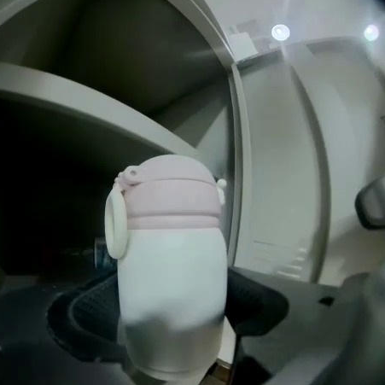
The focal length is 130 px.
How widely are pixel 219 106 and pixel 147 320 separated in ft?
1.098

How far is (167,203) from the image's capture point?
60mm

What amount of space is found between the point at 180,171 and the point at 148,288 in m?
0.061

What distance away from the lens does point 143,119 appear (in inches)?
3.86

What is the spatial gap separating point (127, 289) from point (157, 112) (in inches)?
18.37

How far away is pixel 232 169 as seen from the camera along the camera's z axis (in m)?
0.233

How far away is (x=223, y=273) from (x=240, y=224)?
11.5 cm

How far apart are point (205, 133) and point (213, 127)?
2.1 cm

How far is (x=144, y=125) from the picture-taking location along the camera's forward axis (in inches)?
3.92

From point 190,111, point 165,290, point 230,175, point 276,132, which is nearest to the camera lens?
point 165,290

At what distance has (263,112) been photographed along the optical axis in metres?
0.173

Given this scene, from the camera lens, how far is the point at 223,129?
251 mm

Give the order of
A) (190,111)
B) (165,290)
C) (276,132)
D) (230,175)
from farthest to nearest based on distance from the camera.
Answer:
(190,111)
(230,175)
(276,132)
(165,290)

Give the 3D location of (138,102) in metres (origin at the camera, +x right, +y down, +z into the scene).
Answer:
(-0.151, -0.276, 0.329)

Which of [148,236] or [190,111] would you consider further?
[190,111]

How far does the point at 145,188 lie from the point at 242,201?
14.5cm

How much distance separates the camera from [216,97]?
25.6cm

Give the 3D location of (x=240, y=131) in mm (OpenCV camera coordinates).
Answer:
(76, -95, 192)

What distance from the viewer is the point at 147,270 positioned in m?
0.052

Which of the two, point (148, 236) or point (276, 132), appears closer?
point (148, 236)

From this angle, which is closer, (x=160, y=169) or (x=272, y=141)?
(x=160, y=169)

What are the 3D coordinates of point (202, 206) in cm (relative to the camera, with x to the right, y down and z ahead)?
(0.5, 0.7, 6.7)

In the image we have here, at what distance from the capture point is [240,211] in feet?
0.579
